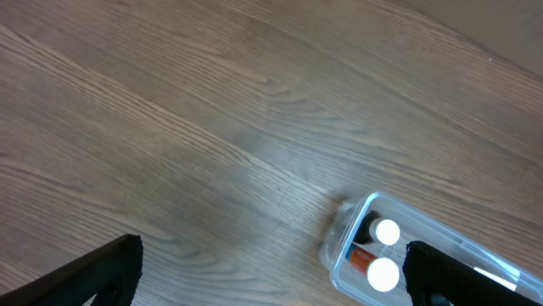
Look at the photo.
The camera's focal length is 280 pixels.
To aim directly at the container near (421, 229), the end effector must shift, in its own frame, down.
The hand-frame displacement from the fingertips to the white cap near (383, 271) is 12 centimetres to the right, 17 centimetres down and 14 centimetres forward.
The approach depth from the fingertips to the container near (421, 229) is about 28 centimetres.
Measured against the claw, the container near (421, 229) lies right.
